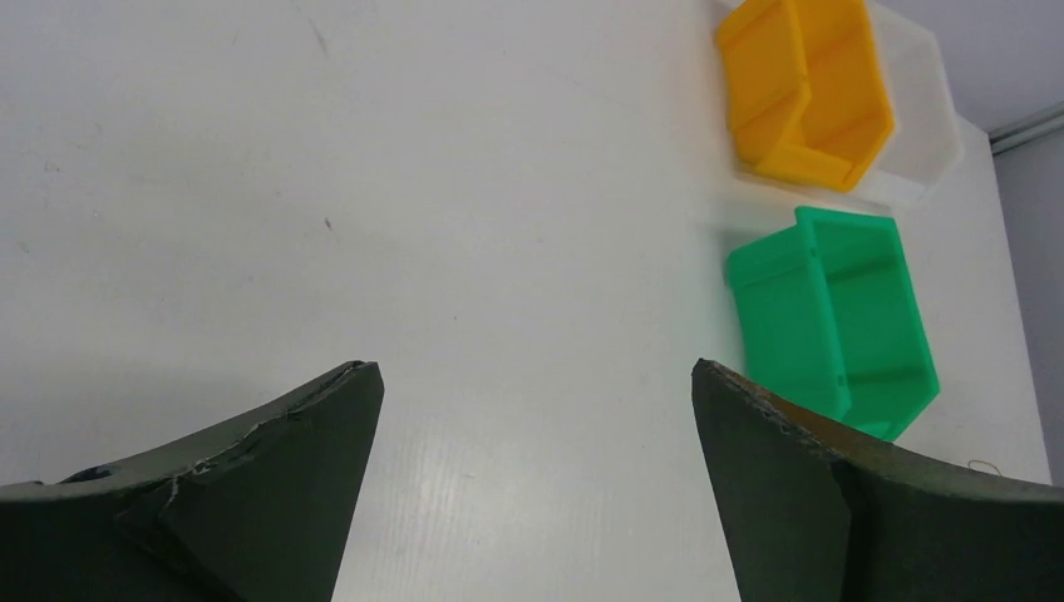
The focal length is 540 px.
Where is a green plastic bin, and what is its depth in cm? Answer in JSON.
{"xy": [818, 279], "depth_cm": 37.1}
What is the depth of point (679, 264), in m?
0.420
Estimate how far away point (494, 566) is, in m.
0.300
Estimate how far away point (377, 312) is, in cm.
30.7
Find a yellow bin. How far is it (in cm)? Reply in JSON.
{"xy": [777, 94], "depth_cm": 44.5}
